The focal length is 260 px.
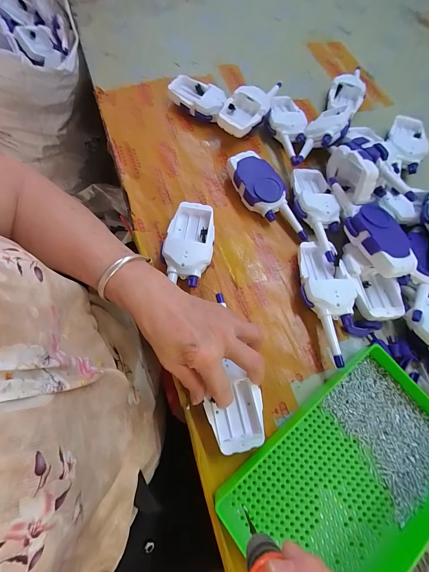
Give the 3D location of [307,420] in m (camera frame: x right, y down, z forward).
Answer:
(0.105, 0.152, 0.289)

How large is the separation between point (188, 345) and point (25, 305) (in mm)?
127

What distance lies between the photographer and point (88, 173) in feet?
2.464

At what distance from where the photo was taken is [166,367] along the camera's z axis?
252 millimetres

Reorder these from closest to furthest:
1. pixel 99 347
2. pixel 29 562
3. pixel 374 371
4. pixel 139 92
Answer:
pixel 29 562 < pixel 99 347 < pixel 374 371 < pixel 139 92

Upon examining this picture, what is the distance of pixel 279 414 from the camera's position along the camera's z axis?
0.984 ft

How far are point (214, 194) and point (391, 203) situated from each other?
0.268 m

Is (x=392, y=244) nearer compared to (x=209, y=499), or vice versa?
(x=209, y=499)

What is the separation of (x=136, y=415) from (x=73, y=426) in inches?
3.85

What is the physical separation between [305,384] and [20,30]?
2.600 ft

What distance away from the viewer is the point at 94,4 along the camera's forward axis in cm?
55.4

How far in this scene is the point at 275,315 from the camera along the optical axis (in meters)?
0.342

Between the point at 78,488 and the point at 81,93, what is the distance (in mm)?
724

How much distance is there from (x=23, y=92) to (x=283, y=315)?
627mm

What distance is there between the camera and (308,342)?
1.095 ft

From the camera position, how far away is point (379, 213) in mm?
347

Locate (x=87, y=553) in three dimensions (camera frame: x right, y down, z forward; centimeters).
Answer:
(-11.7, 24.7, 23.6)

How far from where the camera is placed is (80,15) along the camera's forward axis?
21.17 inches

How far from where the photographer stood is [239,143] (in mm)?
451

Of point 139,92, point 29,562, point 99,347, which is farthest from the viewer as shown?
point 139,92

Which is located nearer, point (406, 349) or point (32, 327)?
point (32, 327)

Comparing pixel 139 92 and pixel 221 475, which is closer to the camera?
pixel 221 475

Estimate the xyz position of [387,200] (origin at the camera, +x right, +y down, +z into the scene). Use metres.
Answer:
(0.260, -0.128, 0.389)
